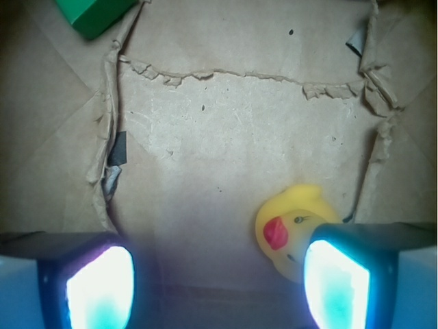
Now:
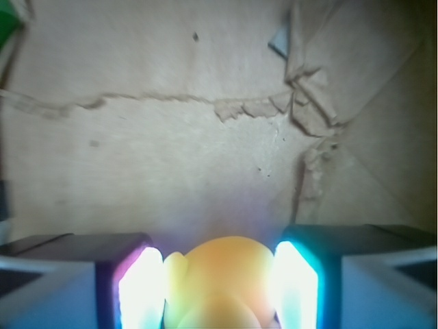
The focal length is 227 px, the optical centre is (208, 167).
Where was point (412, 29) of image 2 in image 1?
out of view
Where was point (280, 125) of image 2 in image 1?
[353, 105]
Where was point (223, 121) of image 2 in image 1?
[308, 99]
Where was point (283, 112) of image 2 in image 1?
[356, 96]
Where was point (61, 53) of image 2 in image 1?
[177, 33]
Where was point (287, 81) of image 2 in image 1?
[359, 72]
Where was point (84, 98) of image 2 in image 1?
[196, 71]
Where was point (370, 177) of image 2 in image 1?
[418, 151]
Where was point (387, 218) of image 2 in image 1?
[429, 185]
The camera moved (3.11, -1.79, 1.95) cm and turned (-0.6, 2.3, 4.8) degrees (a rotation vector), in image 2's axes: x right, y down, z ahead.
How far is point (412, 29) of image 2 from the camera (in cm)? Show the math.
Match in image 1: out of view, so can't triangulate
Depth by eye ≈ 6.8 cm
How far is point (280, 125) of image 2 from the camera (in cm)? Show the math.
Match in image 1: (353, 105)
Lens distortion: too large to triangulate
Depth by eye ≈ 7.4 cm
